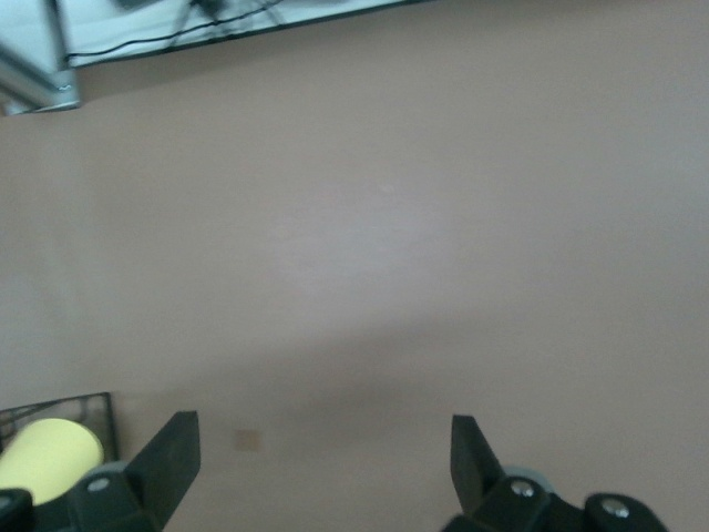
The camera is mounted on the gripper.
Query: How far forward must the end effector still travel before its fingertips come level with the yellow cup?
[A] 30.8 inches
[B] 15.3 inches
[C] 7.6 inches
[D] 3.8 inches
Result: C
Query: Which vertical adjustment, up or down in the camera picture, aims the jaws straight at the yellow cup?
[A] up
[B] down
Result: B
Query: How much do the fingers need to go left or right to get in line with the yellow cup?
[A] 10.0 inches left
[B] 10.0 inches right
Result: A
